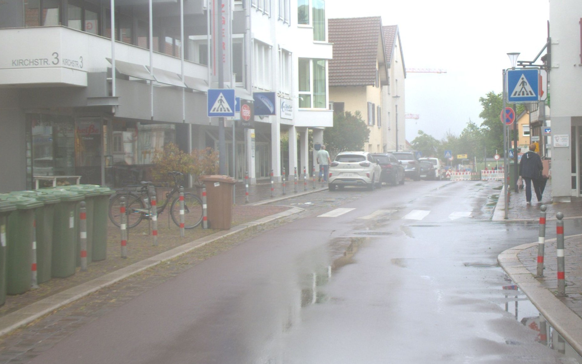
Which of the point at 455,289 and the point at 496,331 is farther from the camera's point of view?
the point at 455,289

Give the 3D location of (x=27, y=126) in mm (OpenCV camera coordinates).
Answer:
(-6987, -1461, 28360)

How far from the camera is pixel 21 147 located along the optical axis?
93.2 feet

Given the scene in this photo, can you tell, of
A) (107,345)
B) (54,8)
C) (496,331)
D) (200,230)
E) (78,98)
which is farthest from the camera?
(54,8)

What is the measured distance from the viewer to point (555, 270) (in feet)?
44.0

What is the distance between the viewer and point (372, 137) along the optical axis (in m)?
64.3

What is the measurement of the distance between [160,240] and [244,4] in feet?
102

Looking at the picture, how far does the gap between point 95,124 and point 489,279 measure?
65.5 feet

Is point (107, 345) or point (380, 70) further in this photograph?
point (380, 70)

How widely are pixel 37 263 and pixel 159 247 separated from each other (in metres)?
5.68

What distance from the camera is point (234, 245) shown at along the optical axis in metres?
18.6

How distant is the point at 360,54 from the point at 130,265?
198ft

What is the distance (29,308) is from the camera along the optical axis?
10.6 m

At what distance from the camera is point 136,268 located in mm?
14213

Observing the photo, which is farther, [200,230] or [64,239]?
[200,230]

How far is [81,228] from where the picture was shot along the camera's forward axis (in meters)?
13.3

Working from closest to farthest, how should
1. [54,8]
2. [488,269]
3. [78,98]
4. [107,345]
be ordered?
1. [107,345]
2. [488,269]
3. [78,98]
4. [54,8]

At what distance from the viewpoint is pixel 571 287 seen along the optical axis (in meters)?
11.5

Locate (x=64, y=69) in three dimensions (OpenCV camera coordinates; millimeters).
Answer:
(-5627, -2768, 26478)

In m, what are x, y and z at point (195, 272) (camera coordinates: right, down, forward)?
(-1.27, 1.20, 14.26)

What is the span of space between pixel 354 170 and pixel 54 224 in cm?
2934

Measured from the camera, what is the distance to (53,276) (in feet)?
41.0

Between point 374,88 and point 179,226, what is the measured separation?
52.0 metres
